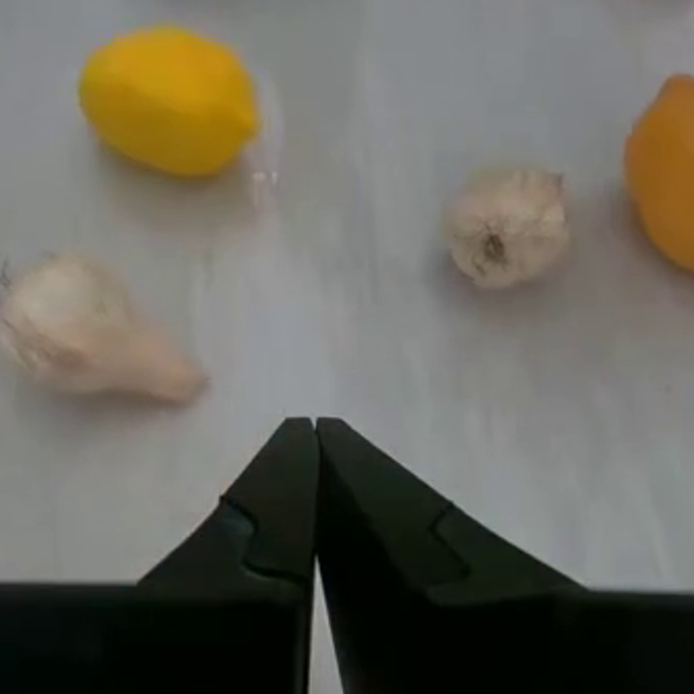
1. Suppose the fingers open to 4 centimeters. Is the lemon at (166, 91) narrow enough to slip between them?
No
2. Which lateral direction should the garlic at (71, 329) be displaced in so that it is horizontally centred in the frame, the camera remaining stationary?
Right
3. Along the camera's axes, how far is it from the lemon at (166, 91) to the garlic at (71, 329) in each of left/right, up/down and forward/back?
Left 2.2 centimeters / down 8.1 centimeters / back 3.9 centimeters
